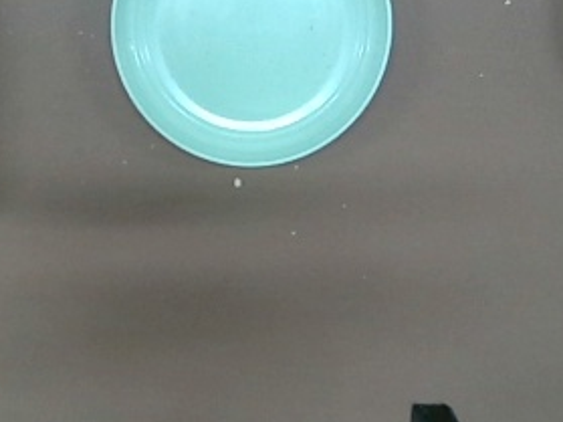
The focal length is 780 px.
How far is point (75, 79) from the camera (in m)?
0.582
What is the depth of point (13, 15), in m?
0.574
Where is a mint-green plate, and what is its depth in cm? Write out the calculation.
Pixel: (251, 27)
Edges: (111, 26), (390, 26)
Size in pixels = 390 - 111 = 279 px
Physical size ≈ 19.7 cm
Distance = focal length × physical size / size in pixels = 780 × 19.7 / 279 = 55.1 cm
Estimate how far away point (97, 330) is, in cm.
61.4
